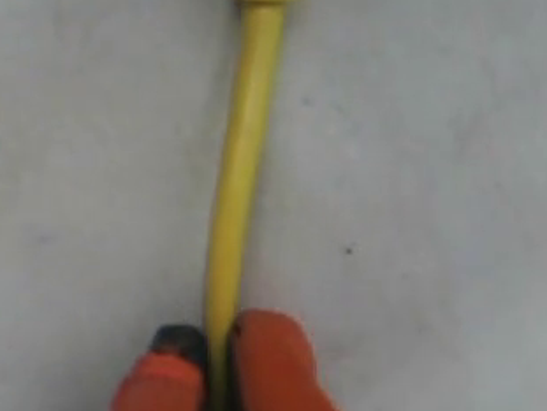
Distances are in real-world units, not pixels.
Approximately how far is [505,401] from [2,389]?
0.08 metres

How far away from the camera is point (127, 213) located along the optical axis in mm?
127

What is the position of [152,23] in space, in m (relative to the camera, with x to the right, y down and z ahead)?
(-0.017, -0.026, 0.121)

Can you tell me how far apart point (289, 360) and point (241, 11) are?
0.165 ft

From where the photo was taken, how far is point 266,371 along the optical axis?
0.330 feet

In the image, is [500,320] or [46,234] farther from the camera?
[500,320]

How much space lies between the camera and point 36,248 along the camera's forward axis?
12.6 centimetres

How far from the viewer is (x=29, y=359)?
0.426 feet

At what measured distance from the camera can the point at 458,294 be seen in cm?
14.3

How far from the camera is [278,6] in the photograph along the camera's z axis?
11.7 cm

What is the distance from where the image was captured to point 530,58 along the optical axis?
135mm

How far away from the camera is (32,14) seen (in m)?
0.12

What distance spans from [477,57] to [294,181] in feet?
0.11

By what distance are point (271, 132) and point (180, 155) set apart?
14mm

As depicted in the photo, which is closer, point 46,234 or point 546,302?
point 46,234

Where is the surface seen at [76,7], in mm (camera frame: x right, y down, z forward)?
(-27, -28, 118)

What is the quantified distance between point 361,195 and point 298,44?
0.084 feet

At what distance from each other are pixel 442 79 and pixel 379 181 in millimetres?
18

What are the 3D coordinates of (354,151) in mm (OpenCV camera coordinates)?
(12, -8, 133)

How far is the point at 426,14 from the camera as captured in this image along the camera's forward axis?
0.13 metres
